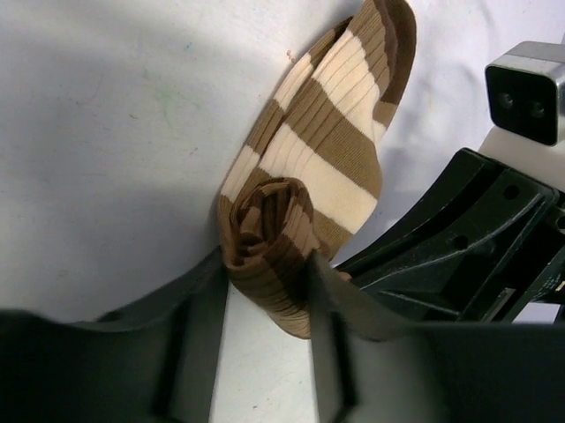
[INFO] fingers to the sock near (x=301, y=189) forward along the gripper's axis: 2 cm
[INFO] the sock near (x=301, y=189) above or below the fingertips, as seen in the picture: above
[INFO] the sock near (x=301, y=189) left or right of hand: right
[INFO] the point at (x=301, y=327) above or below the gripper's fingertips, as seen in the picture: below
